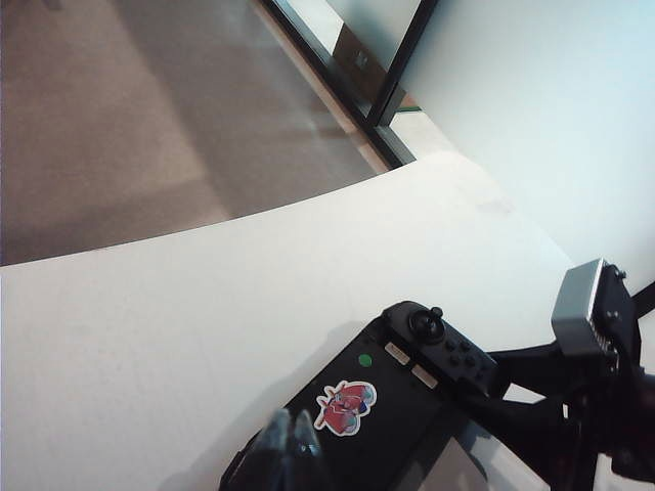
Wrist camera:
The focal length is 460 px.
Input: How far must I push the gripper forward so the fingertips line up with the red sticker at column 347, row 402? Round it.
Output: 16 centimetres
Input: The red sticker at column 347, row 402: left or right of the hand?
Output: right
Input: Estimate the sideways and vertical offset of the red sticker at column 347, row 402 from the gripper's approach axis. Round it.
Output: right 2 centimetres / down 17 centimetres
